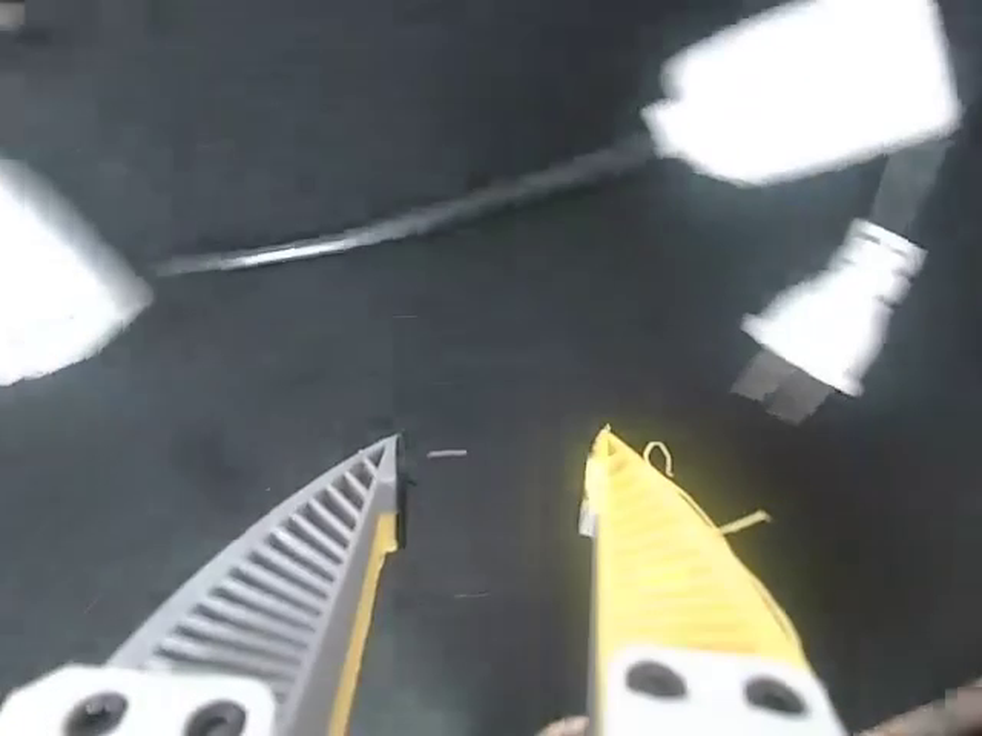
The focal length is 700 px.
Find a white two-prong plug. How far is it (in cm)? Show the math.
Pixel: (820, 333)
Endpoints: (774, 415), (866, 221)
Size in the image = sqrt((866 - 774)^2 + (415 - 221)^2) = 215 px
True size ≈ 5.5 cm
Depth = focal length * true size / size in the image = 700 * 5.5 / 215 = 17.9 cm
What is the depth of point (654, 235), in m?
0.180
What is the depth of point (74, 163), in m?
0.177
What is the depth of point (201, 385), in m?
0.190
